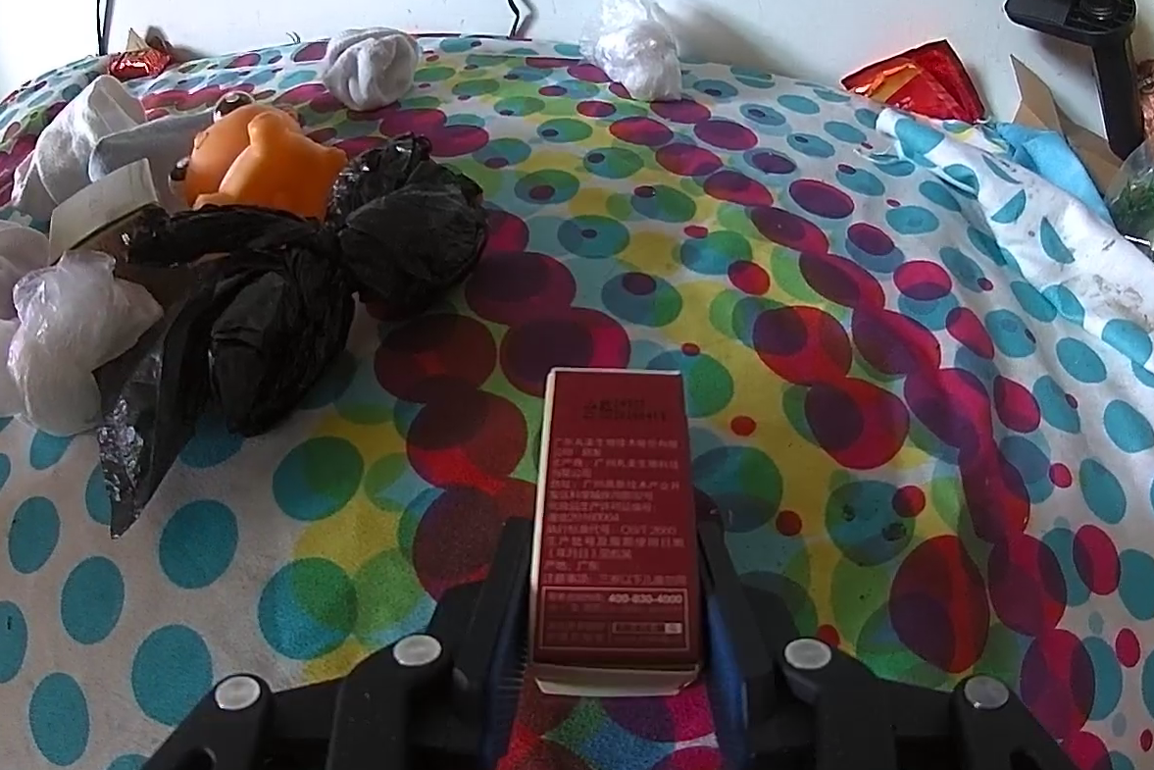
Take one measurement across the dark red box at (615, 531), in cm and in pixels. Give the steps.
Actual span ≈ 2.8 cm
Opposite edges: (533, 531), (696, 531)
Apparent span = 696 - 533 = 163 px
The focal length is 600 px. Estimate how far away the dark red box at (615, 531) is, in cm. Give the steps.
Distance = focal length · actual span / apparent span = 600 · 2.8 / 163 = 10.3 cm
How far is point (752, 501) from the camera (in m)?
0.141
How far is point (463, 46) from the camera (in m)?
0.315
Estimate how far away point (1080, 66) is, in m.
0.264
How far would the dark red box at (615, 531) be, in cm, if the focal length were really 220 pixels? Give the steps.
Distance = focal length · actual span / apparent span = 220 · 2.8 / 163 = 3.8 cm
